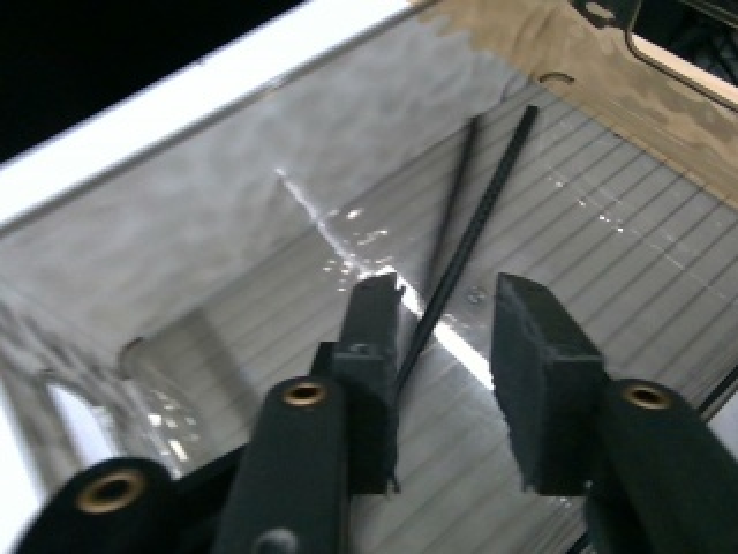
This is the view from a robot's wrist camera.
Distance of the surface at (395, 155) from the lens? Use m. 0.228
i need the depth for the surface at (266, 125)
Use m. 0.176
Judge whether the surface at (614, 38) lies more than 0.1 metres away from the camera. yes
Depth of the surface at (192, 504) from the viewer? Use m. 0.063
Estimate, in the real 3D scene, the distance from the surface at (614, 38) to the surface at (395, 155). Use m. 0.113
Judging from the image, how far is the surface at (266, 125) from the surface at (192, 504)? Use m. 0.140
